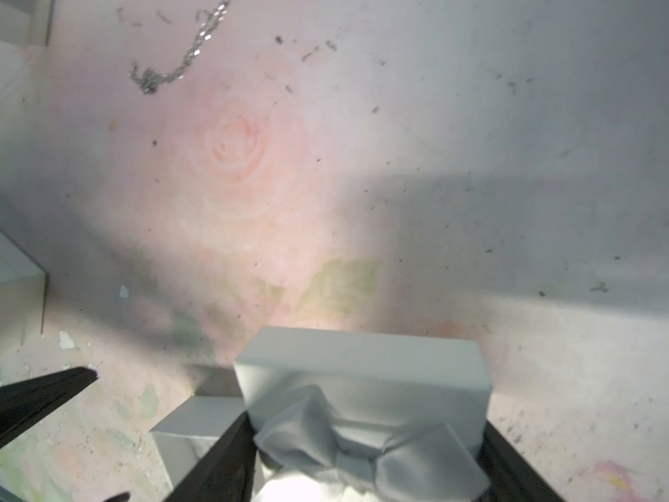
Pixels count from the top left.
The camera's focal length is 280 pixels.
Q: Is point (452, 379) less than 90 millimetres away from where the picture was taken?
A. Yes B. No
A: A. Yes
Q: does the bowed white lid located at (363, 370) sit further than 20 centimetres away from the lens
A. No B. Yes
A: A. No
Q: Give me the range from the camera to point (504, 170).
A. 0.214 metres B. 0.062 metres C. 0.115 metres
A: C. 0.115 metres
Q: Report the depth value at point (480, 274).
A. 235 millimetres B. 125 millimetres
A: B. 125 millimetres
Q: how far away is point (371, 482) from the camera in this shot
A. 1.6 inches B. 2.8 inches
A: B. 2.8 inches
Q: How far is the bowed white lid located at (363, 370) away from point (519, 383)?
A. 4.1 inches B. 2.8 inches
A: A. 4.1 inches
